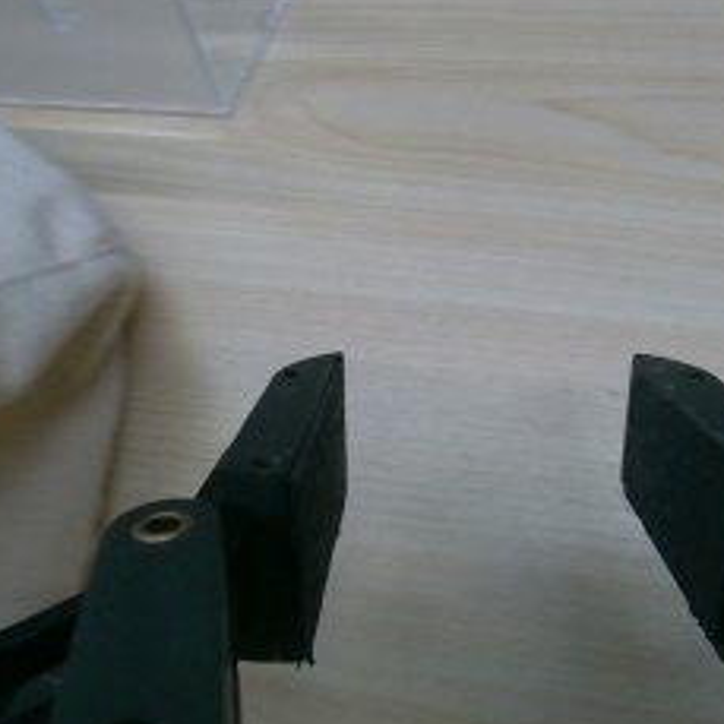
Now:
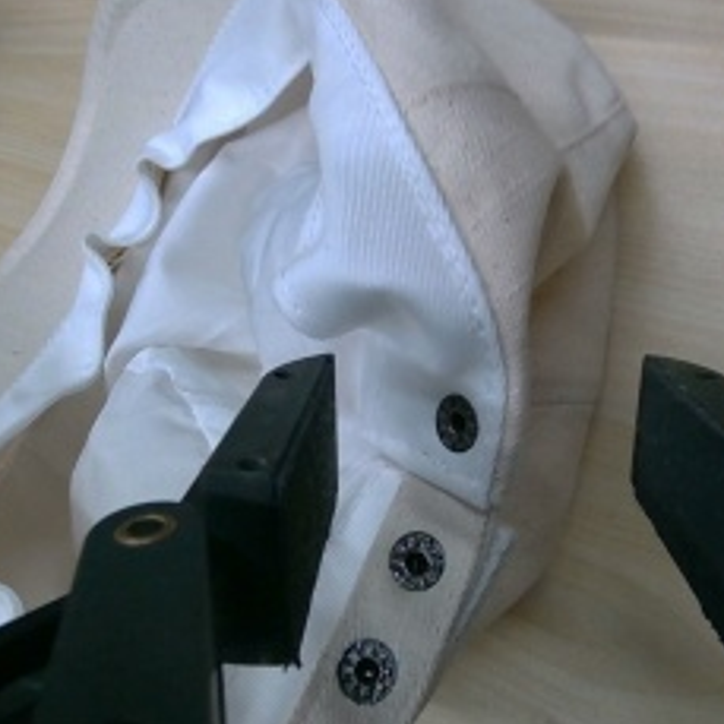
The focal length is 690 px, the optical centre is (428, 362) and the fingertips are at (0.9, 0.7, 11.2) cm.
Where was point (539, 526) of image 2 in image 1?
out of view
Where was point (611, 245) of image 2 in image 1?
[111, 408]
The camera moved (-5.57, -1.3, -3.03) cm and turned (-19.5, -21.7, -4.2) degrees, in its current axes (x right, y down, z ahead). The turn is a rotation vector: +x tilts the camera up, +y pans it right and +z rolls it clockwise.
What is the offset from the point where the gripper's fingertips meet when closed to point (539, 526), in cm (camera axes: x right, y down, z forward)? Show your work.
In image 1: out of view, so can't triangulate
Estimated depth ≈ 16.1 cm
Right of the camera = (x - centre x) * depth / focal length = (539 - 428) * 16.1 / 690 = 2.6 cm
Down from the camera = (y - centre y) * depth / focal length = (526 - 362) * 16.1 / 690 = 3.8 cm
Offset = (right, down, depth) - fingertips = (2.6, 3.8, 16.1) - (0.9, 0.7, 11.2) = (1.7, 3.1, 4.9) cm
If I closed now, would that point be between the fingertips? no
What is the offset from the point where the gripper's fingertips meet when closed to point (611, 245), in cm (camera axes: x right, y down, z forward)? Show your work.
In image 1: (111, 408)
Lens distortion: small
Without the rotation = (111, 408) rotated by (19.5, 21.7, 4.2) degrees = (394, 159)
Parallax in x = 394 - 611 = -217 px
Pixels from centre = 394 - 428 = -34 px
Depth = (focal length * move right - pixels from centre * move ahead) / parallax = (690 * (-5.57) - (-34) * (-3.03)) / (-217) = (-3843.3 - 103.02) / (-217) = -3946.32 / (-217) = 18.2 cm
Right of the camera = (x - centre x) * depth / focal length = (611 - 428) * 18.2 / 690 = 4.8 cm
Down from the camera = (y - centre y) * depth / focal length = (245 - 362) * 18.2 / 690 = -3.1 cm
Offset = (right, down, depth) - fingertips = (4.8, -3.1, 18.2) - (0.9, 0.7, 11.2) = (3.9, -3.8, 7.0) cm
If I closed now, would that point be between the fingertips? no
